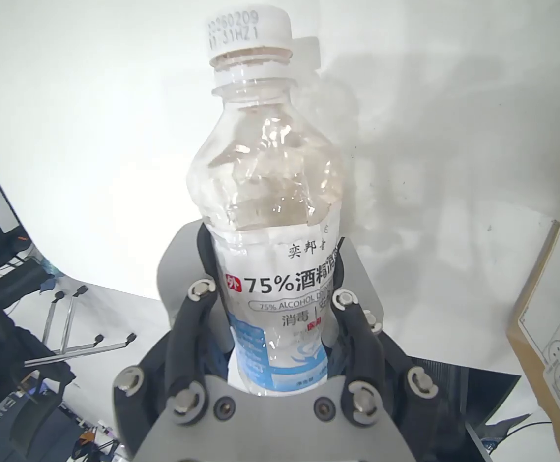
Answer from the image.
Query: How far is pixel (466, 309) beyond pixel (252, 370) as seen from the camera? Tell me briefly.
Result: Just about 2.7 cm.
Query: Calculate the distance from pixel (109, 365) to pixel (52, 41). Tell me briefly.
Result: About 286.3 cm, straight-line.
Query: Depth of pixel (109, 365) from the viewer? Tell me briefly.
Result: About 210.1 cm from the camera.
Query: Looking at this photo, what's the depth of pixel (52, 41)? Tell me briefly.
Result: Maybe 13.0 cm.
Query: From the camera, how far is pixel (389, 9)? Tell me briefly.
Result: Depth: 8.8 cm.
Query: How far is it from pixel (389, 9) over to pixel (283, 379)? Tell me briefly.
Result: About 16.4 cm.
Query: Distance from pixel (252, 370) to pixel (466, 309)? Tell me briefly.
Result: approx 13.5 cm
